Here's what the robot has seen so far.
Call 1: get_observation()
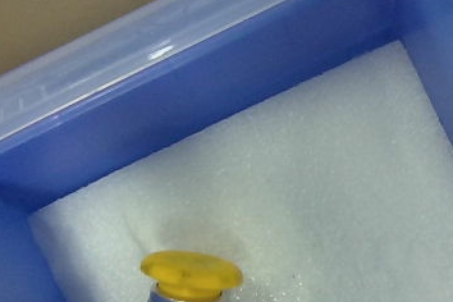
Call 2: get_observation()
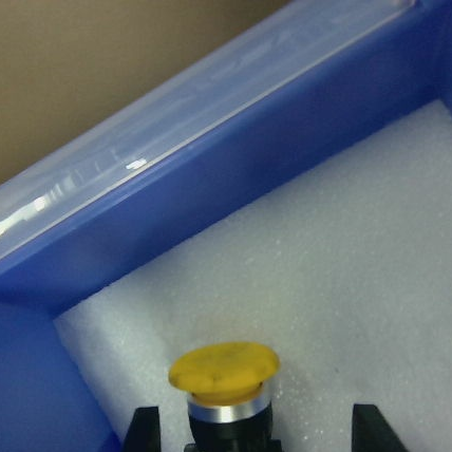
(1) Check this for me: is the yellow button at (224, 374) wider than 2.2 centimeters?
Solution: yes
